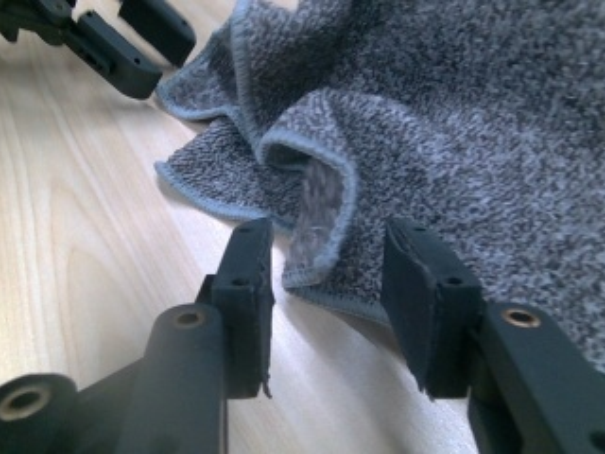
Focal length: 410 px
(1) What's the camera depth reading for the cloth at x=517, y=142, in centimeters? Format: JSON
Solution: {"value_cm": 13.0}
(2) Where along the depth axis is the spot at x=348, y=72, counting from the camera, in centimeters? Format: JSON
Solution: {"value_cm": 16.6}
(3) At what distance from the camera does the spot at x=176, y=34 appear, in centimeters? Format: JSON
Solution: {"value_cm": 20.6}
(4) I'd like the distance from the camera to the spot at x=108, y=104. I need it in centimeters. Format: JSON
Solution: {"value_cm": 21.2}
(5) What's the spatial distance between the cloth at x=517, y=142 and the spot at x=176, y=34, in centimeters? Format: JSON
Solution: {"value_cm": 16.8}
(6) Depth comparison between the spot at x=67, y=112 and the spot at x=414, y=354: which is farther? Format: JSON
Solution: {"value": "spot at x=67, y=112"}
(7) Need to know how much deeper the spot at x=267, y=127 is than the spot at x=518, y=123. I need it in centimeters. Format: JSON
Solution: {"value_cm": 4.2}
